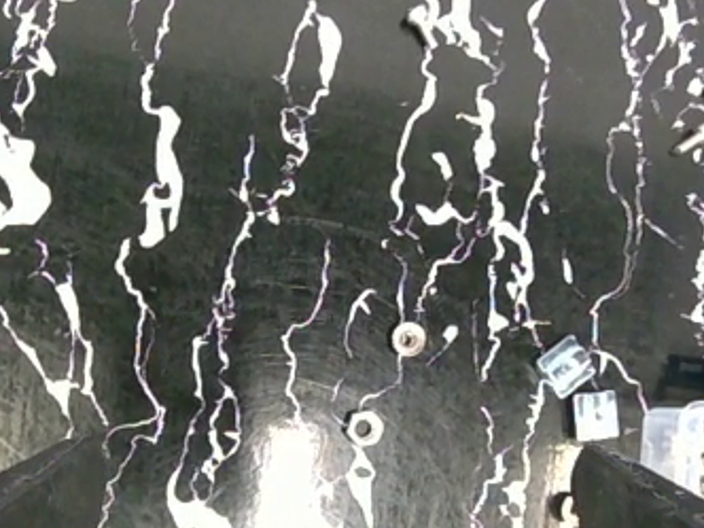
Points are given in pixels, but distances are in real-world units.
Tell me how far it is between the spot at (185, 155) and the spot at (406, 119). 0.089 m
Estimate the distance from the camera to the spot at (410, 423). 0.322 m
How far off is the spot at (185, 155) from whoever took this picture? 0.313 m
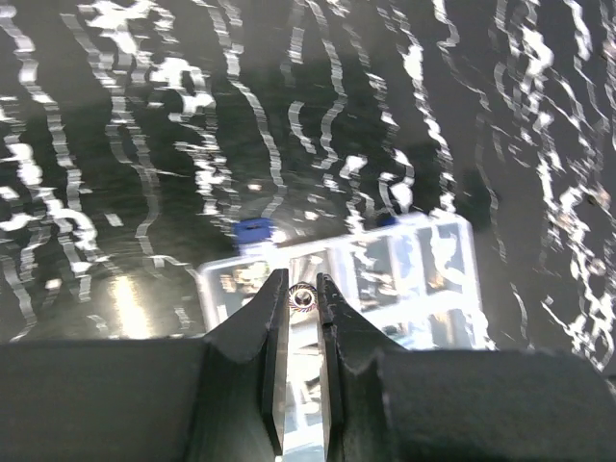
Tell me how far it is between the spot at (406, 72) and the spot at (456, 54). 0.051 m
Estimate the distance from the camera to the spot at (362, 38). 0.301 m
How far off is the spot at (406, 72) from whoever took this picture? 0.311 m
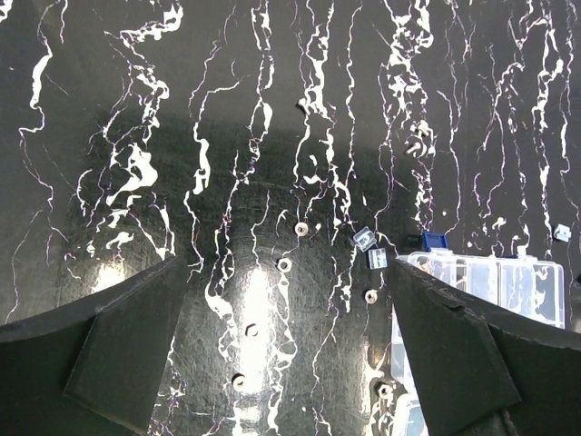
Tell me how far it is between the spot at (93, 123) and the spot at (427, 59). 0.367 m
Estimate the distance from the camera to the spot at (93, 123). 0.304 m
How far off is the spot at (541, 119) from whoever took this picture? 0.462 m
